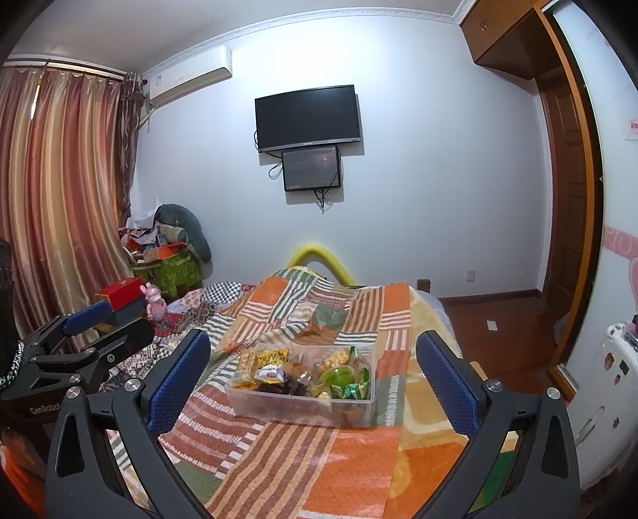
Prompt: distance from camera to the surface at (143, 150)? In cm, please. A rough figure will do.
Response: It's roughly 180 cm from the lens.

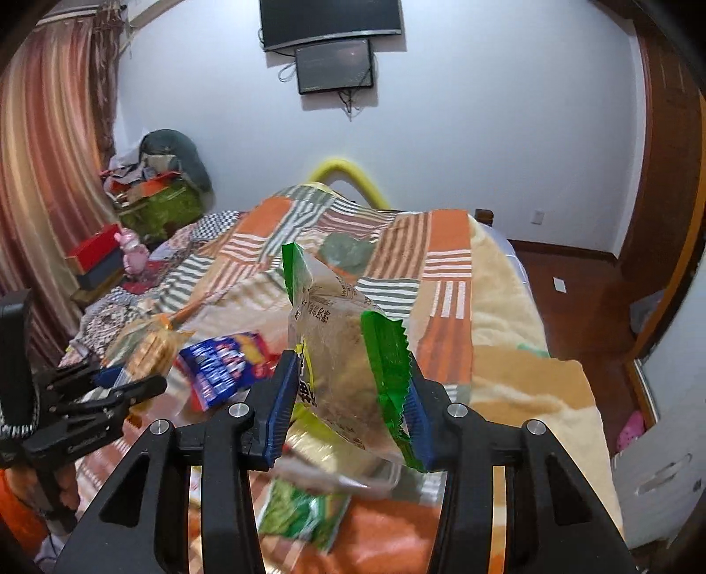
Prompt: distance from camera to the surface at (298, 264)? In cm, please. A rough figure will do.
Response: It's roughly 13 cm from the lens.

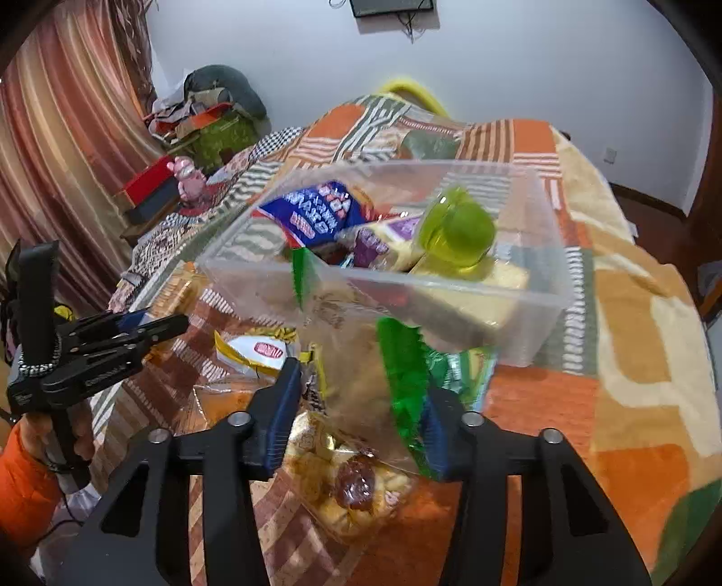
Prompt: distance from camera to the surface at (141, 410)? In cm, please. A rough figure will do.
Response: It's roughly 21 cm from the lens.

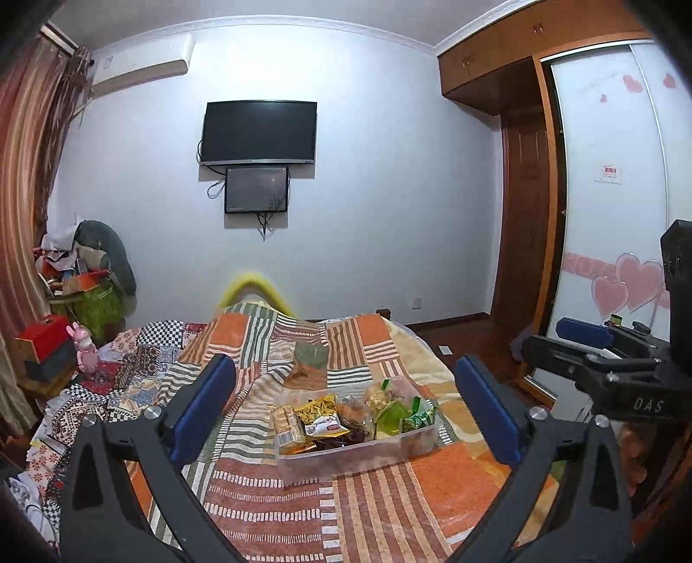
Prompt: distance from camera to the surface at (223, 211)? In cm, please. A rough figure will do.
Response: It's roughly 152 cm from the lens.

